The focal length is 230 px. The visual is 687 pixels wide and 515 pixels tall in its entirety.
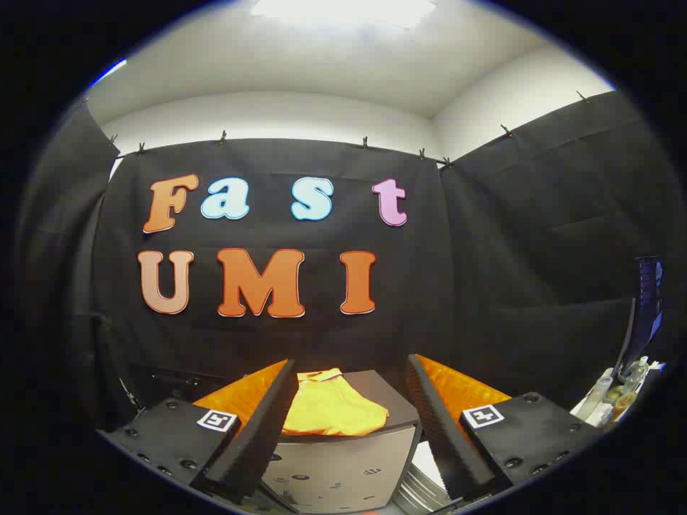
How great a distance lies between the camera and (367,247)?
127.1 cm

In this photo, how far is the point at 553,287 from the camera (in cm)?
74.8

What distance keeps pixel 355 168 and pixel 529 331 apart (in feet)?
4.828

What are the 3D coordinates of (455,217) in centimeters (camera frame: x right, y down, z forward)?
(73.9, -31.0, 141.5)

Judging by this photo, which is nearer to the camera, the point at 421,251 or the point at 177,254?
the point at 177,254

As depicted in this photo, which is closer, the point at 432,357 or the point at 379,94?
the point at 432,357

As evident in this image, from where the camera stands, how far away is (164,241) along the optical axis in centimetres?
98.6

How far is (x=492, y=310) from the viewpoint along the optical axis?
1.050m

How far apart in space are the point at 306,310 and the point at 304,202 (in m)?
0.657

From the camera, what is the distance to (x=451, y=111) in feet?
7.669

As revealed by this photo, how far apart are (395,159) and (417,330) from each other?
1334mm

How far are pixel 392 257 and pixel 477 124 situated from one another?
2.262 m

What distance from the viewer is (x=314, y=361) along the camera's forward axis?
3.416ft

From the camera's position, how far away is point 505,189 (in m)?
1.051

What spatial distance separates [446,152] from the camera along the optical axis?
2.496 meters

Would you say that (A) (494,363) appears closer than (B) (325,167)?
Yes

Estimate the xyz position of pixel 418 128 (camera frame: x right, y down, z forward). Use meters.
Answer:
(1.032, -2.096, 2.702)
